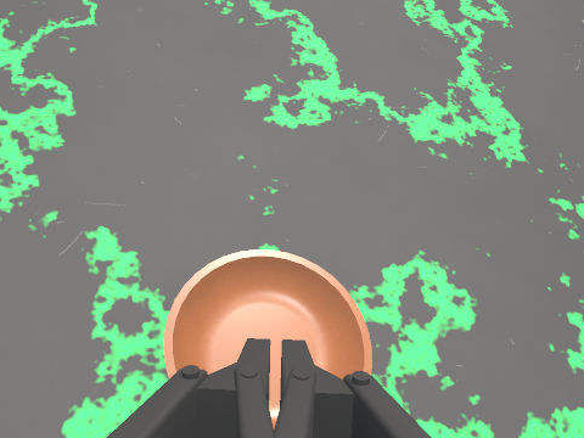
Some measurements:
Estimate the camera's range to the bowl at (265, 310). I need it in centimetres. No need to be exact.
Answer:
20 cm.
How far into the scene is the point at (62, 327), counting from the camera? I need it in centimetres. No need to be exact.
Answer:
The depth is 19 cm.
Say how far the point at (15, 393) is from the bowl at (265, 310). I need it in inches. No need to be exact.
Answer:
Looks like 4 in.
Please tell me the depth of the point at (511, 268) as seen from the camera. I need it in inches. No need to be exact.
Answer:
Roughly 10 in.
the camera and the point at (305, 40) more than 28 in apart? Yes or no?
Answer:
No
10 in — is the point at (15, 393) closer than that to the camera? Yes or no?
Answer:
Yes
